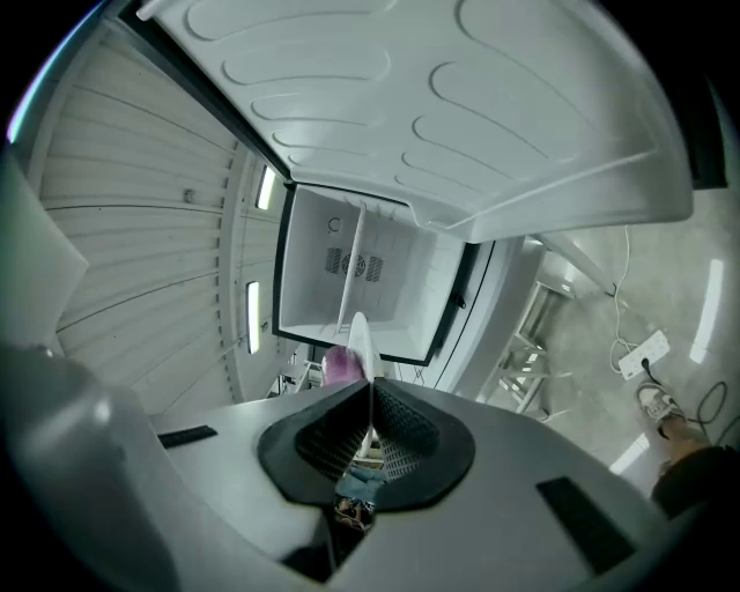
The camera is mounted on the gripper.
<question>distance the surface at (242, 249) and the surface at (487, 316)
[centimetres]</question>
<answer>294.5 cm</answer>
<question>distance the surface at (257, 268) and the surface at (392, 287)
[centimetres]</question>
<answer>297.4 cm</answer>
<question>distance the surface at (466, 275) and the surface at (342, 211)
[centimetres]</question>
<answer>44.4 cm</answer>
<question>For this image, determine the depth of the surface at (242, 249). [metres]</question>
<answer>2.181 m</answer>
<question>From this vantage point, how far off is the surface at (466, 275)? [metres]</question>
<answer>0.411 m</answer>
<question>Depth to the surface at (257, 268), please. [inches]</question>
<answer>106.8 in</answer>
